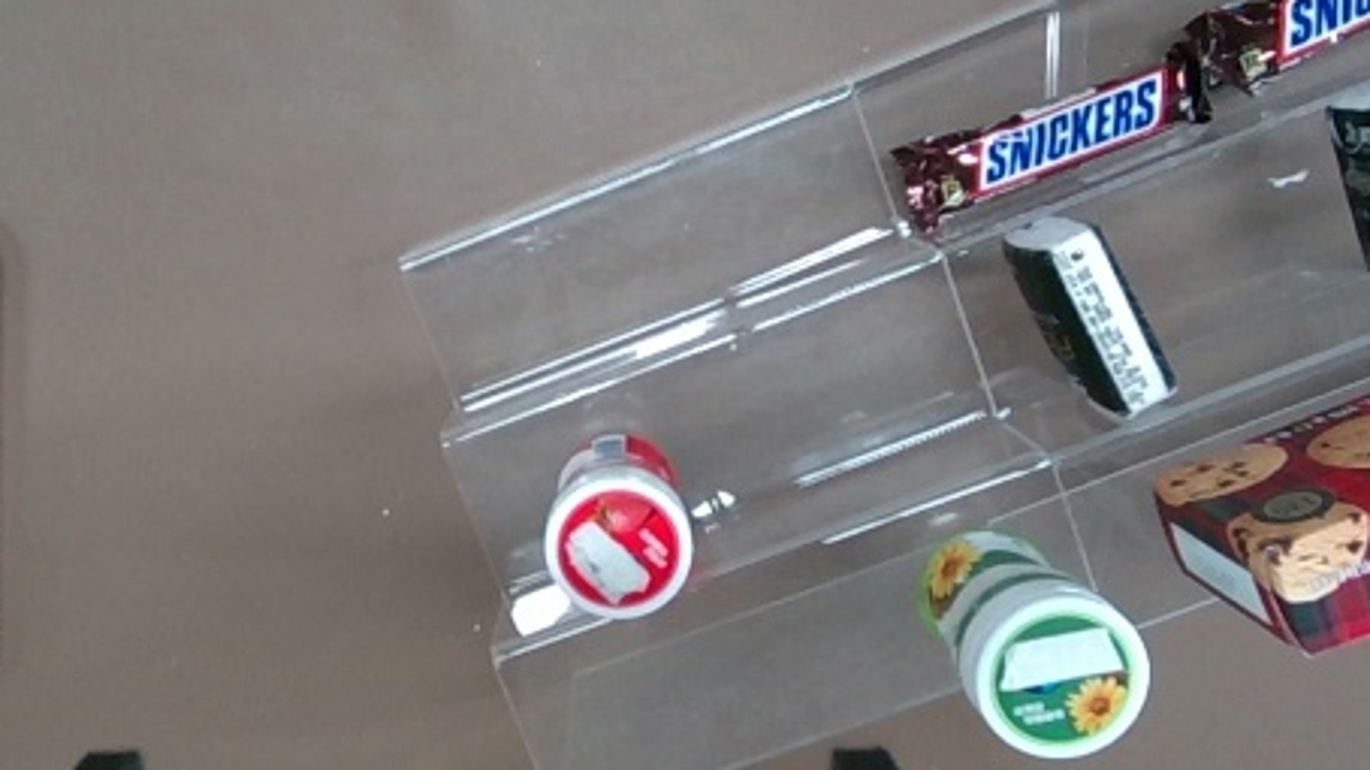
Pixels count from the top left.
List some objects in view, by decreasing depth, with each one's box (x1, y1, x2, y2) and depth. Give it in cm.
1. chocolate candy bar: [893, 45, 1207, 233], 47.9 cm
2. chocolate candy bar: [1002, 217, 1174, 417], 42.5 cm
3. white green-labeled container: [920, 531, 1150, 758], 34.3 cm

